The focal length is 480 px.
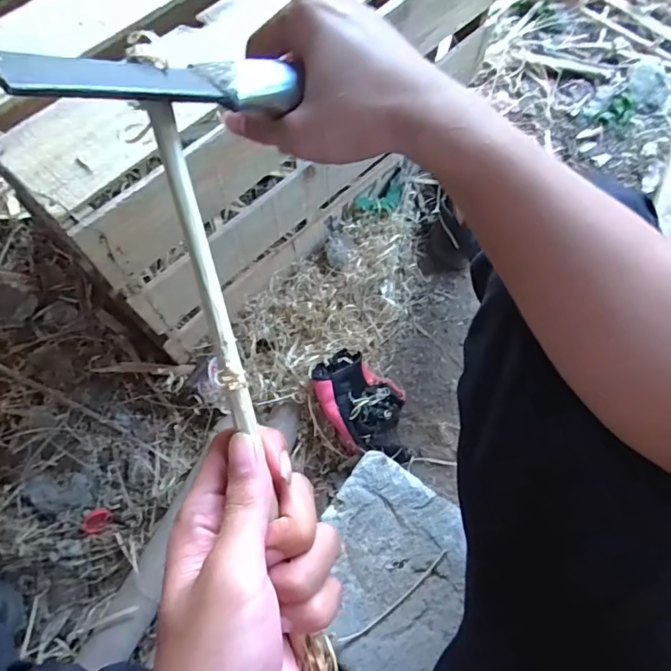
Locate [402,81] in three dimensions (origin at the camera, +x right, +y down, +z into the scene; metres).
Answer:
(0.033, -0.125, 0.236)

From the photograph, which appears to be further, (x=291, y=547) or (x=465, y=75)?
(x=465, y=75)

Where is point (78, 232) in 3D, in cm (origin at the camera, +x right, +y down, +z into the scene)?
(-19.6, -7.9, 36.7)

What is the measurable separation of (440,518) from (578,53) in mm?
909

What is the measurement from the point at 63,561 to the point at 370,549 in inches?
15.96

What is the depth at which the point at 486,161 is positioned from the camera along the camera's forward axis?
23.7 centimetres

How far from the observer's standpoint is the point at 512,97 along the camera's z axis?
864 millimetres

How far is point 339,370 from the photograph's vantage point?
0.60 m

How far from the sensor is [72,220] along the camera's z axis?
14.41 inches

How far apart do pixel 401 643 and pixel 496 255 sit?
1.323 ft

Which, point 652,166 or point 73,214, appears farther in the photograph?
point 652,166

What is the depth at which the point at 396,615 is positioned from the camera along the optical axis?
48.3 centimetres

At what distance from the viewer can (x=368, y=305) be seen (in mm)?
679

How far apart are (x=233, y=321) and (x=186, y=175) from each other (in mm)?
454

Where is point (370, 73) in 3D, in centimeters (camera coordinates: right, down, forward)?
(1.8, -13.0, 23.9)

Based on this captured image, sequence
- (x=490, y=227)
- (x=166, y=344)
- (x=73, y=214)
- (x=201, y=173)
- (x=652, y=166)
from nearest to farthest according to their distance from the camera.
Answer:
(x=490, y=227), (x=73, y=214), (x=201, y=173), (x=166, y=344), (x=652, y=166)

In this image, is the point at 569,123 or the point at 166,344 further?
the point at 569,123

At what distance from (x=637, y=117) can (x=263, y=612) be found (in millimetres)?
1012

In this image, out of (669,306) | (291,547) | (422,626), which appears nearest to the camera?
(291,547)

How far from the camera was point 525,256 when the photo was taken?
10.25 inches

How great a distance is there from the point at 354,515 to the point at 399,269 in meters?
0.36

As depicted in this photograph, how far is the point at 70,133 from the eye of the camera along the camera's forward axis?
15.13 inches

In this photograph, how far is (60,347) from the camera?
69.4cm
